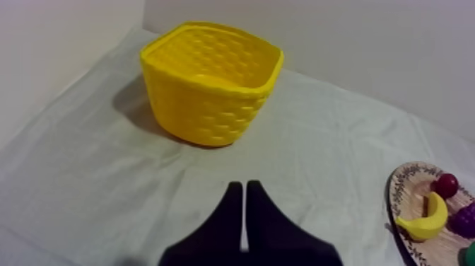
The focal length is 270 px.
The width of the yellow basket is 18.2 cm.
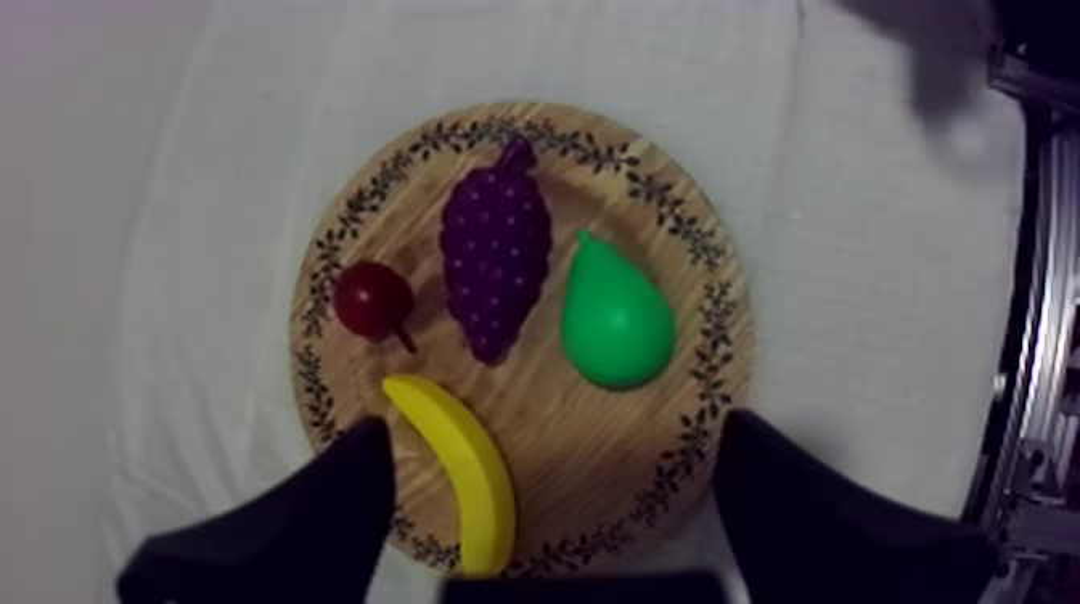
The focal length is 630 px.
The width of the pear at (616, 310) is 6.2 cm.
